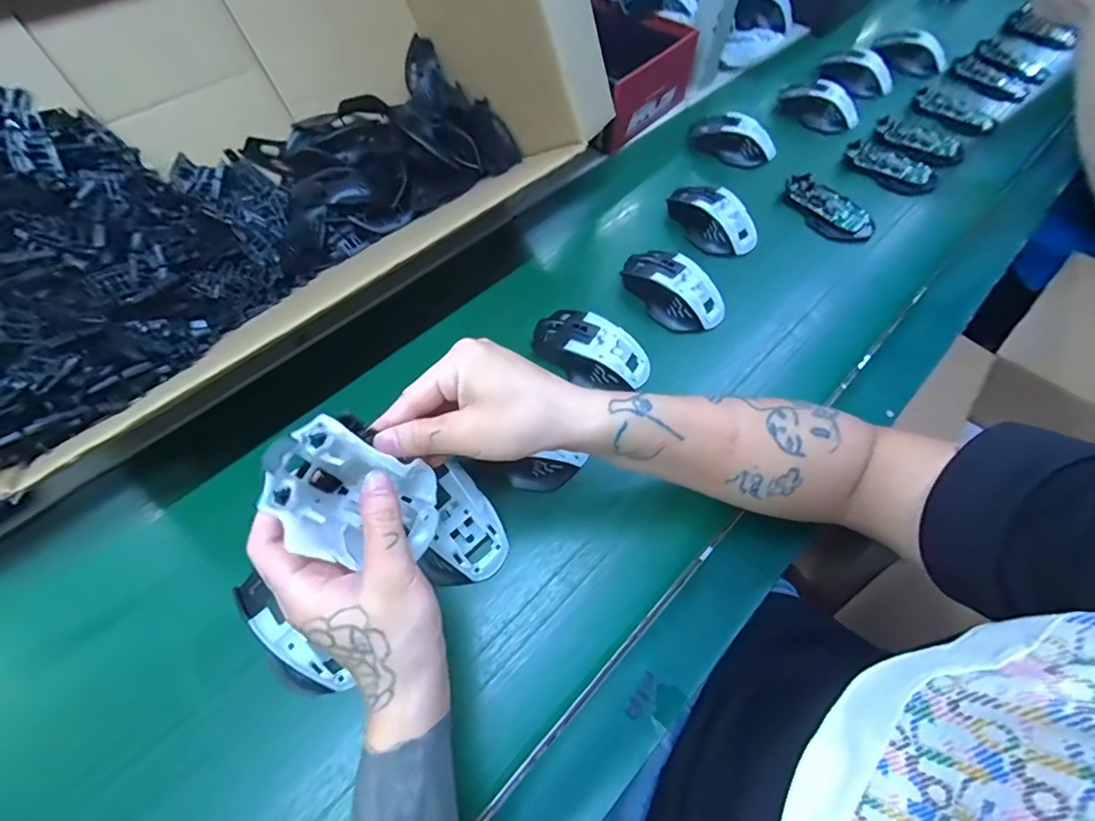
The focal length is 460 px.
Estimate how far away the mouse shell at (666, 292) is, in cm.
48.7
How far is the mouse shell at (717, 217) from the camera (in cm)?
54.0
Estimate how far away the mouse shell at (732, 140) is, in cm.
61.4
